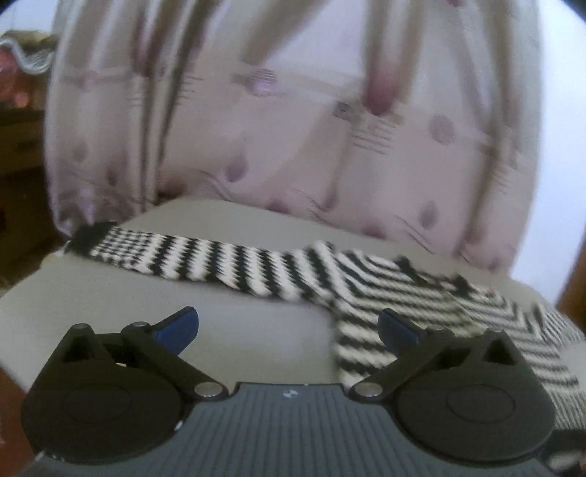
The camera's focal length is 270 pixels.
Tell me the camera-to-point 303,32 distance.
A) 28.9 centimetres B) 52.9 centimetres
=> B) 52.9 centimetres
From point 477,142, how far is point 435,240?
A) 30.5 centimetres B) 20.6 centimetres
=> A) 30.5 centimetres
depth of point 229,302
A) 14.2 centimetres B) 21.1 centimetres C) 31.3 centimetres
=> C) 31.3 centimetres
